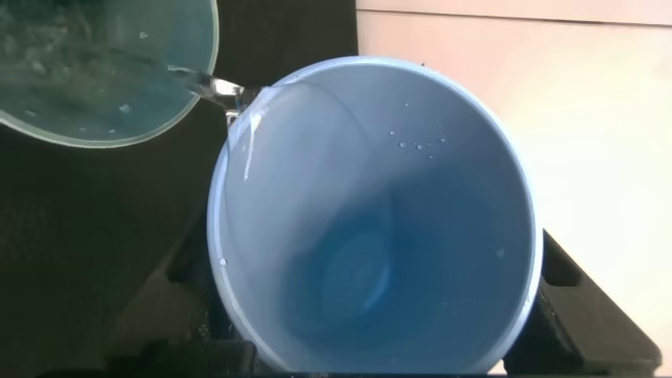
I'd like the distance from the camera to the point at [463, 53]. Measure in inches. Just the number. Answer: 13.1
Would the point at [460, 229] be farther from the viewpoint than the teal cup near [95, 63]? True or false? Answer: False.
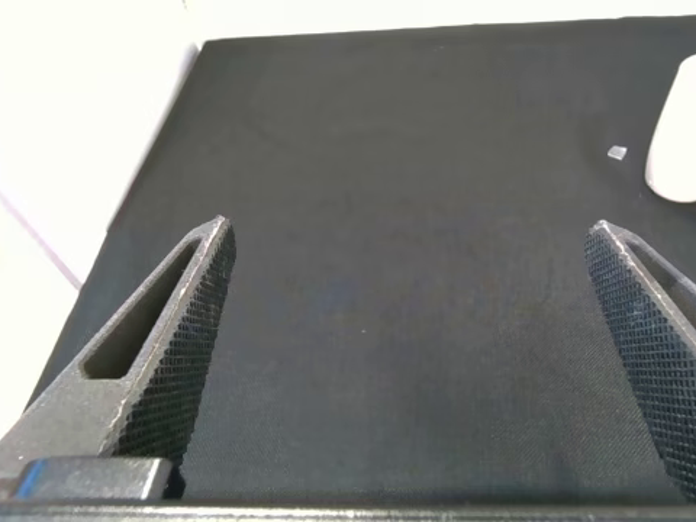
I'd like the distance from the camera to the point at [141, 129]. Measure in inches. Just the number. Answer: 20.7
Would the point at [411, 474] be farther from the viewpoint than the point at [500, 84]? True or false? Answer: False.
